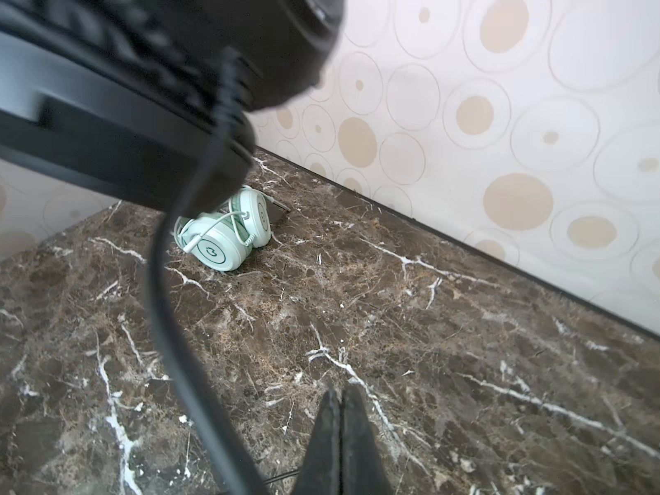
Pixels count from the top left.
Operator: Kindly provide the distance between the spot at 452,380 and the spot at 607,205. Use inches.
Robot: 12.8 in
Operator: I'd like the distance from the camera to the spot at 452,380. Use inches.
Robot: 14.7 in
Operator: Give me the direct distance from the spot at 430,398 to the spot at 570,203. Use inches.
Robot: 13.8 in
Operator: What distance is the spot at 570,203 from the camera at, in inches?
Robot: 16.2 in
Operator: In this picture, how far from the camera is the spot at 559,260, in inches?
Robot: 18.4 in
Operator: Depth reading at the spot at 430,398, in inches?
Robot: 14.2 in
